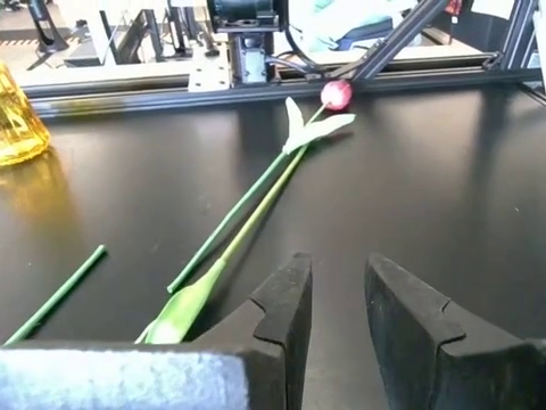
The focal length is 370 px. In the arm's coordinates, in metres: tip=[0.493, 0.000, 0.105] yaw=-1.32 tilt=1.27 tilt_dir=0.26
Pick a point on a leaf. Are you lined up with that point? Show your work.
Leaf: at (171, 326)
Spot straight below the gripper: below the picture
Error right in the picture ≈ -0.086 m
Error up in the picture ≈ 0.042 m
Picture right, in the arm's axes = (cos(yaw), sin(yaw)) = (cos(-1.32), sin(-1.32)) = (0.248, -0.969)
Picture up, in the arm's axes = (-sin(yaw), cos(yaw)) = (0.969, 0.248)
Move = error right * picture right + error up * picture up = -0.086 * (0.248, -0.969) + 0.042 * (0.969, 0.248) = (0.019, 0.094) m
New position = tip + move = (0.493, 0.000) + (0.019, 0.094) = (0.512, 0.094) m
Length of the move = sqrt(0.019^2 + 0.094^2) = 0.096 m
Lined up (within 0.02 m)? 0.096 >= 0.02, so no
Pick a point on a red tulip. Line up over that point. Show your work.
Red tulip: at (337, 89)
Spot straight below the gripper: below the picture
Error right in the picture ≈ 0.020 m
Error up in the picture ≈ 0.356 m
Picture right, in the arm's axes = (cos(yaw), sin(yaw)) = (cos(-1.32), sin(-1.32)) = (0.248, -0.969)
Picture up, in the arm's axes = (-sin(yaw), cos(yaw)) = (0.969, 0.248)
Move = error right * picture right + error up * picture up = 0.020 * (0.248, -0.969) + 0.356 * (0.969, 0.248) = (0.350, 0.069) m
New position = tip + move = (0.493, 0.000) + (0.350, 0.069) = (0.843, 0.069) m
Length of the move = sqrt(0.350^2 + 0.069^2) = 0.357 m
Already lined up (within 0.02 m)? 0.357 >= 0.02, so no
